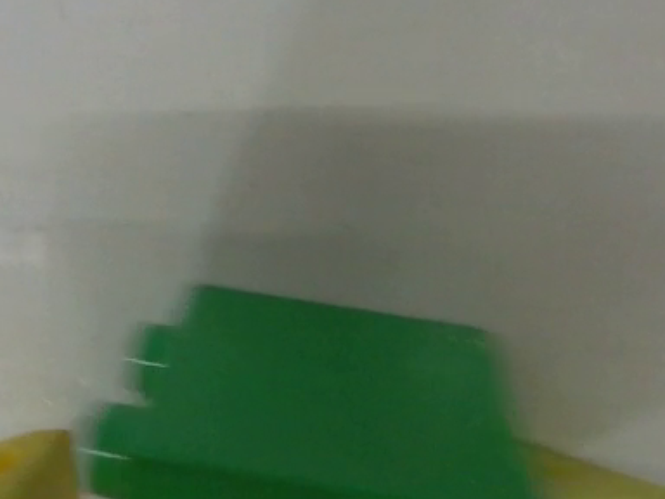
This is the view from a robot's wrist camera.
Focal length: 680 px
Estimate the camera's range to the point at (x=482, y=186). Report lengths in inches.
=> Estimated at 3.2 inches.
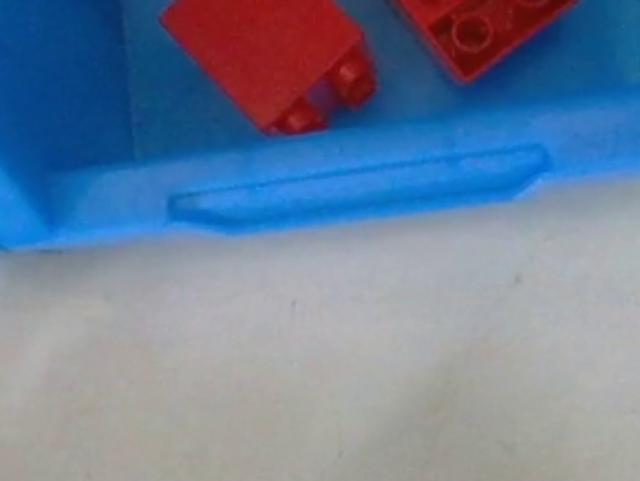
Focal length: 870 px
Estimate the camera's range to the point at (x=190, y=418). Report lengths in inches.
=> Estimated at 9.1 inches.
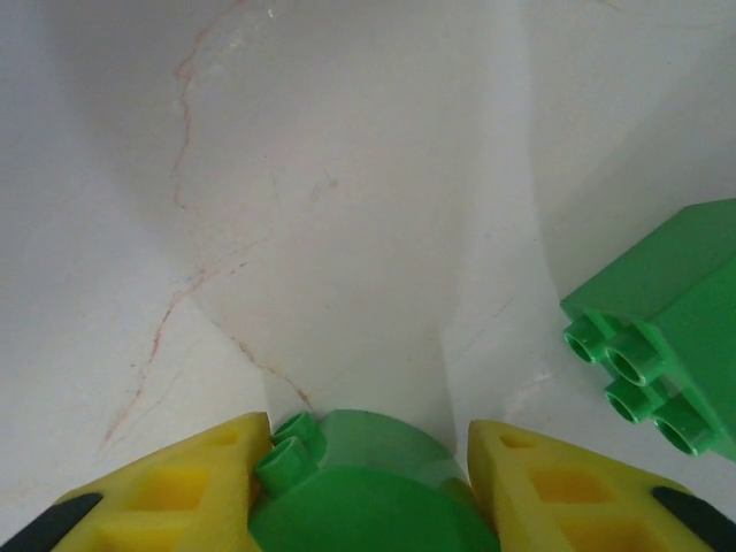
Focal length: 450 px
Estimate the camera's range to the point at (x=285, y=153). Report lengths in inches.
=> Estimated at 3.9 inches.
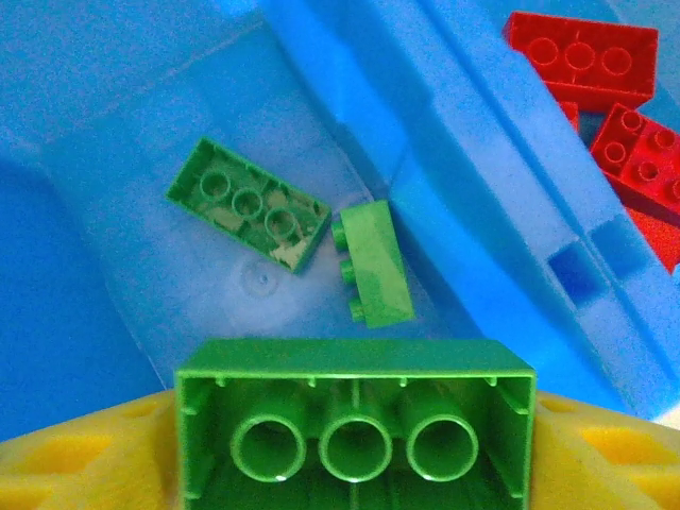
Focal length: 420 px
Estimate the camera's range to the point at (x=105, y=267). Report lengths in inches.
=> Estimated at 7.6 inches.
